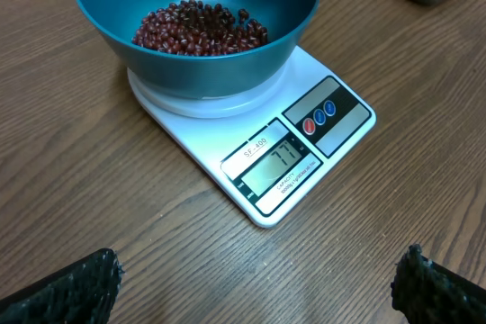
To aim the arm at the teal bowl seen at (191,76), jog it 4.4 centimeters left and 4.0 centimeters up.
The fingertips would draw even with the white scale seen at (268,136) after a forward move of 15.5 centimeters.
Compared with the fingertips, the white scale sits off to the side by 0.5 centimeters right.
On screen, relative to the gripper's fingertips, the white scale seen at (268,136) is higher.
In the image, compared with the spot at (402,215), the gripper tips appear lower.
